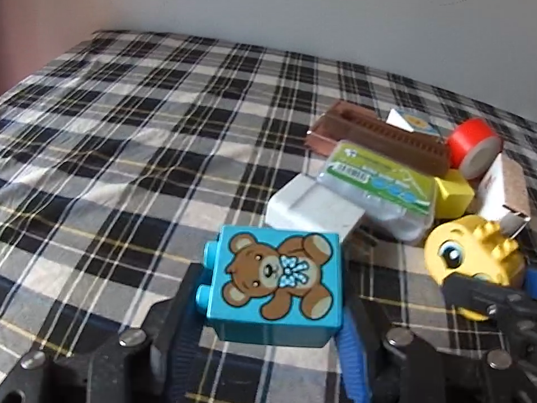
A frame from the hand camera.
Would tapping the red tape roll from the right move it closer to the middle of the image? Yes
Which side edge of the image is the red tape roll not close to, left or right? Left
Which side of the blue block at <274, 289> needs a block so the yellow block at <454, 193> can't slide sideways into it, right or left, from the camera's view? Right
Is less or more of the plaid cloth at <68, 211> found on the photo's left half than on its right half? More
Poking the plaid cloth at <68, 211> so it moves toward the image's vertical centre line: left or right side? Left
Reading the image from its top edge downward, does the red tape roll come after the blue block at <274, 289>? No
